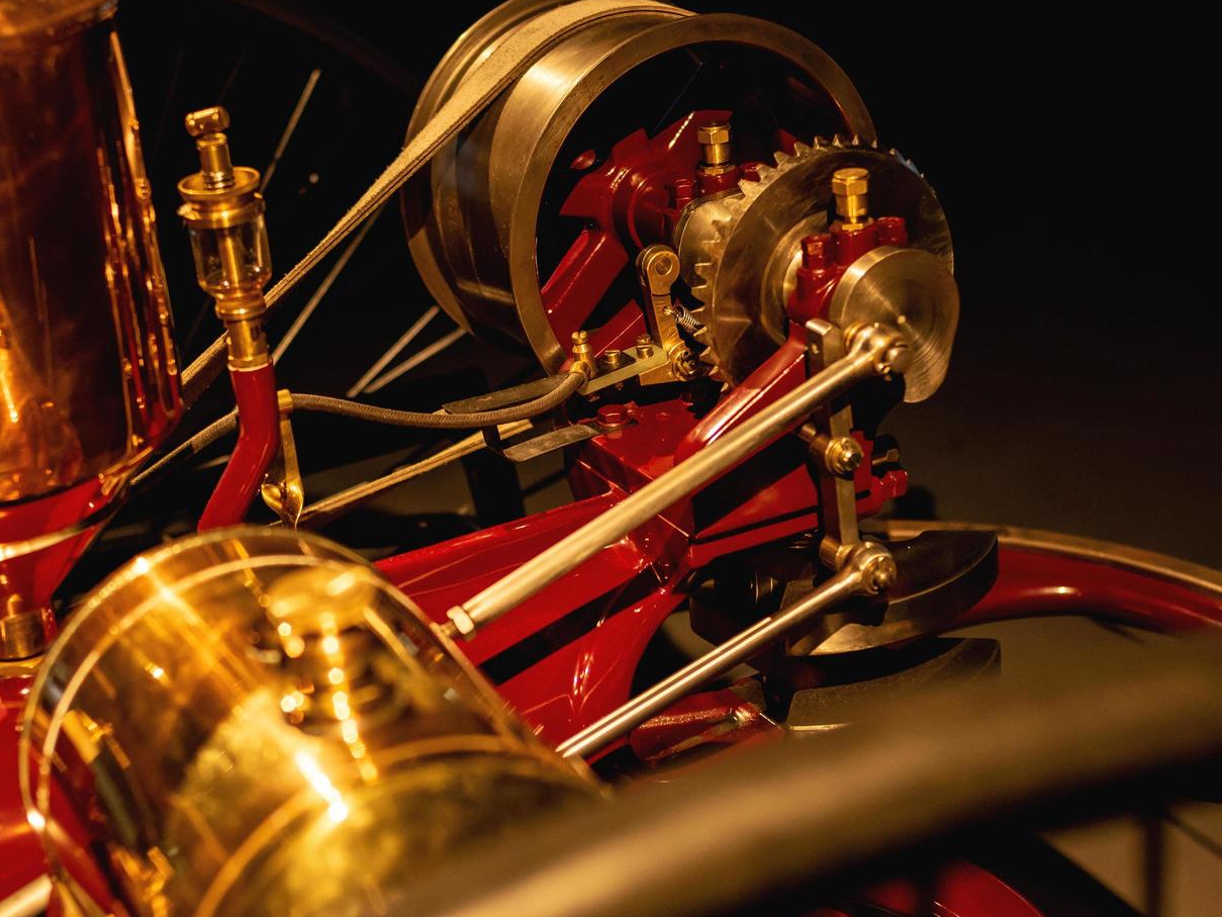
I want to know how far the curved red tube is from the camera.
Its depth is about 1.120 m.
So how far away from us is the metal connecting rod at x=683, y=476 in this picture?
1.142 m or so.
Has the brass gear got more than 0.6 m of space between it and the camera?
Yes
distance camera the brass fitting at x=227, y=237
Approximately 1.074 m.
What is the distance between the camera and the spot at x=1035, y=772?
Maybe 0.634 m.
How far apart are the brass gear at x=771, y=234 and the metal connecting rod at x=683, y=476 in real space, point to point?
Around 0.202 m, point to point.
